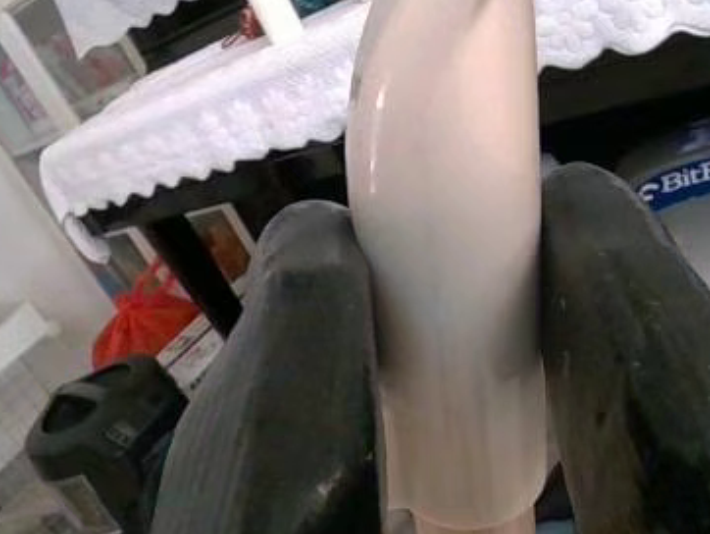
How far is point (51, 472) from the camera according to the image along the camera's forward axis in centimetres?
112.4

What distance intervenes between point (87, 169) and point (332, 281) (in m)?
1.103

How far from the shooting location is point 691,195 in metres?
0.674

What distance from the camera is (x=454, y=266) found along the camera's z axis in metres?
0.080

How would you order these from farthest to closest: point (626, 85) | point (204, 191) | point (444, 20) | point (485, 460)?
point (204, 191), point (626, 85), point (485, 460), point (444, 20)

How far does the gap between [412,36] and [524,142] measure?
18 millimetres

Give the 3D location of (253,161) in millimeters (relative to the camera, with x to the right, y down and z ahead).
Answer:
(-116, -124, 924)

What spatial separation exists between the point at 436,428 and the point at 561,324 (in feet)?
0.084

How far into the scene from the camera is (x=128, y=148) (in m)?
1.031

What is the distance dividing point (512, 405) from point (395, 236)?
0.030 m

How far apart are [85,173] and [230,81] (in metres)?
0.337

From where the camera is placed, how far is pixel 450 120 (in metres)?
0.072

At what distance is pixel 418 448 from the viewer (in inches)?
3.90

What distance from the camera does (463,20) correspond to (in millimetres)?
67

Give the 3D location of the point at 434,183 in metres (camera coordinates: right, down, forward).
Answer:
(0.008, -0.008, 0.075)

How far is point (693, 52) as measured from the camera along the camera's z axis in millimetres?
613

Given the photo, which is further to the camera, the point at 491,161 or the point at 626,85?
the point at 626,85

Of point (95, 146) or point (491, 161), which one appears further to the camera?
point (95, 146)

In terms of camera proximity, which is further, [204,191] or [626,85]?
[204,191]

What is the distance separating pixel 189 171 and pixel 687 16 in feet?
2.007

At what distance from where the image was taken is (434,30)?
0.067 metres

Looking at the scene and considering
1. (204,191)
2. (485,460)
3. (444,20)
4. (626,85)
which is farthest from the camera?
(204,191)

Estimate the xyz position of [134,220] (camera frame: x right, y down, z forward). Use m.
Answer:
(-0.307, -0.066, 1.117)
